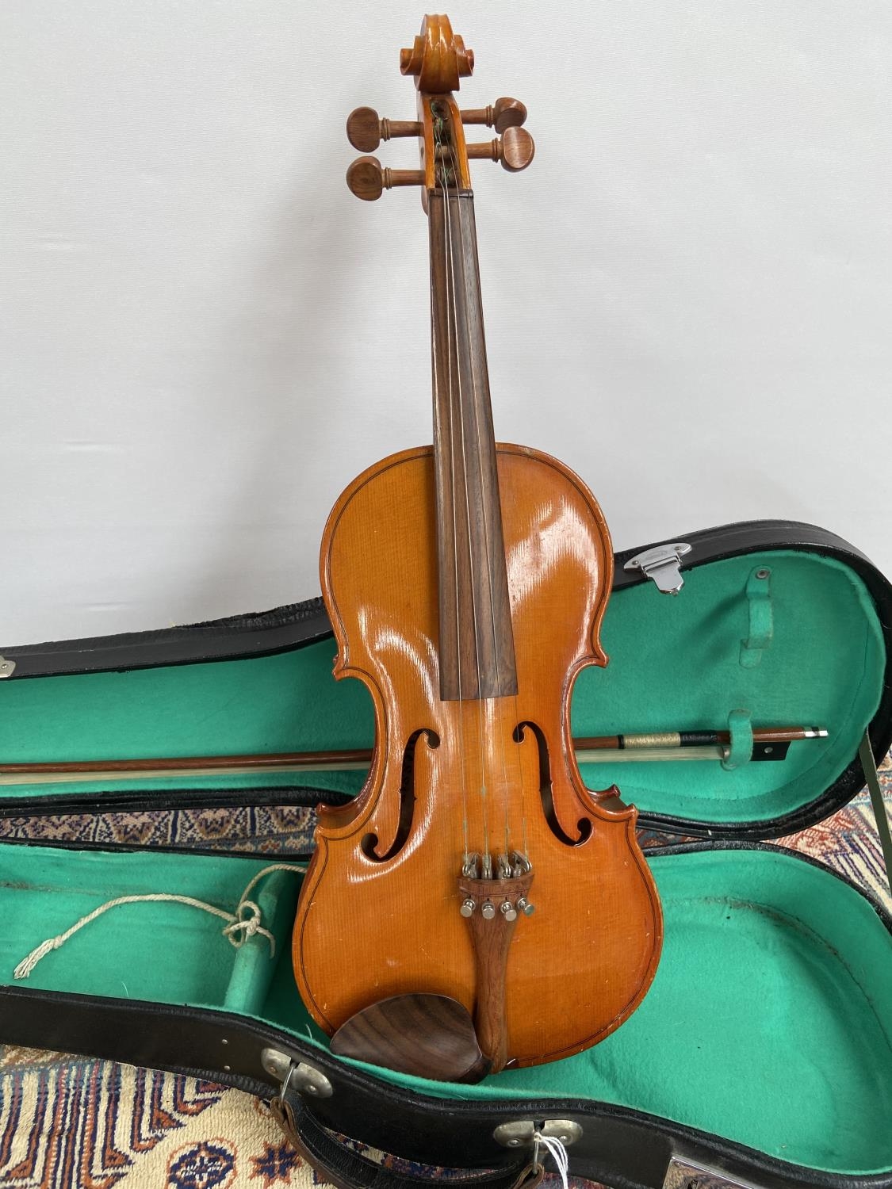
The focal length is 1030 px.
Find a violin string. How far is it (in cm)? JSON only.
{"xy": [454, 528], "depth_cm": 55.4}
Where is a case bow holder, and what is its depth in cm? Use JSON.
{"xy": [758, 618], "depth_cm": 65.4}
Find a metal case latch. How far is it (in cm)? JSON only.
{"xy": [530, 1129], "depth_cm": 53.6}
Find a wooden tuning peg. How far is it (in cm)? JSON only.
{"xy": [378, 178], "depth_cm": 53.9}
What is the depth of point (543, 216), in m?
0.675
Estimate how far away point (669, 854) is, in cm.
70.7
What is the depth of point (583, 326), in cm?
71.6
